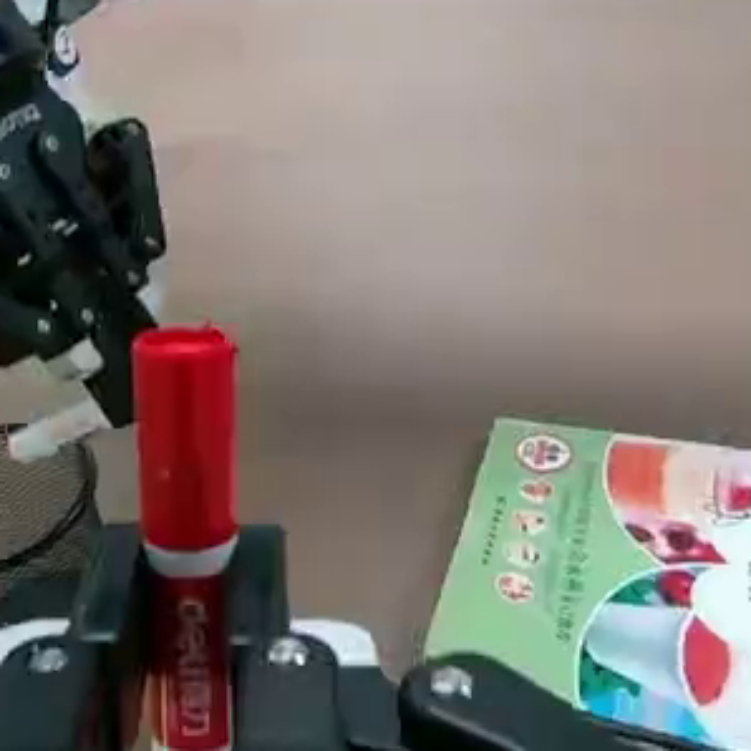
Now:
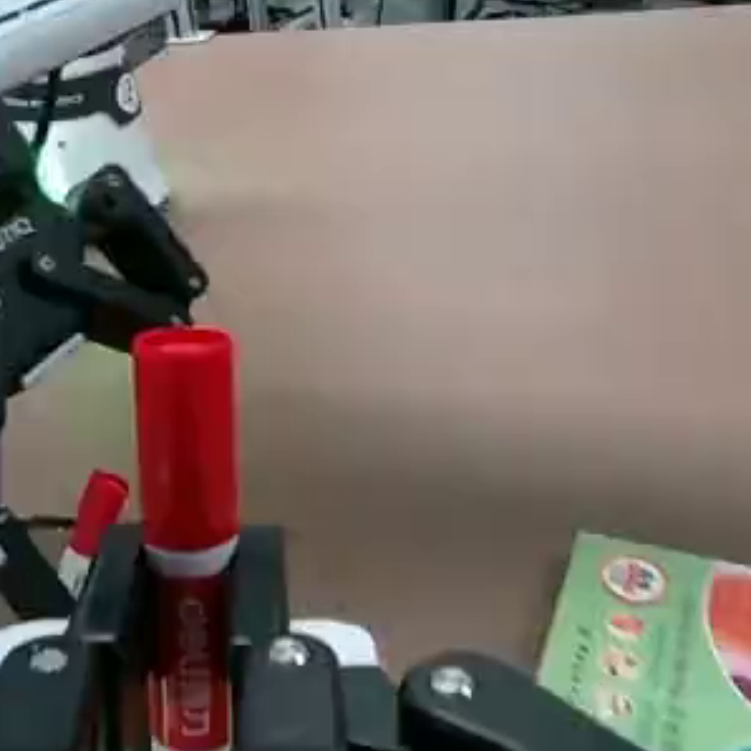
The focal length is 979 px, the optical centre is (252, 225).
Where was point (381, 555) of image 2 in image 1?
[320, 450]
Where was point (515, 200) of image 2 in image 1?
[439, 132]
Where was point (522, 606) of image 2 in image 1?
[447, 483]
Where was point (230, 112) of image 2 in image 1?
[165, 62]
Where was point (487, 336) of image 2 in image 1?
[414, 255]
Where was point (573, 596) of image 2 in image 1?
[491, 470]
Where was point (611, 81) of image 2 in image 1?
[528, 18]
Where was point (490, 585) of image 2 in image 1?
[418, 468]
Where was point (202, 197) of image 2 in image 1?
hidden
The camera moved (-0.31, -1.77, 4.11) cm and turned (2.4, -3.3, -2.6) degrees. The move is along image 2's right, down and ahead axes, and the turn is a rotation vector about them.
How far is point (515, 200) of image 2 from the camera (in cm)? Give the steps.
In image 1: (439, 132)
Lens distortion: small
Corrected for the turn = (439, 132) rotated by (-2.4, 3.3, 2.6) degrees = (501, 182)
Parallax in y = 182 - 200 = -18 px
Pixels from centre = 182 - 225 = -43 px
Depth = (focal length * move down - pixels from centre * move ahead) / parallax = (979 * (-1.77) - (-43) * 4.11) / (-18) = (-1732.83 - (-176.73)) / (-18) = -1556.1 / (-18) = 86.4 cm
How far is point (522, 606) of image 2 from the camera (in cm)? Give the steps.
In image 1: (447, 483)
Lens distortion: small
Corrected for the turn = (447, 483) rotated by (-2.4, 3.3, 2.6) degrees = (496, 541)
Parallax in y = 541 - 606 = -65 px
Pixels from centre = 541 - 225 = 316 px
Depth = (focal length * move down - pixels from centre * move ahead) / parallax = (979 * (-1.77) - 316 * 4.11) / (-65) = (-1732.83 - 1298.76) / (-65) = -3031.59 / (-65) = 46.6 cm
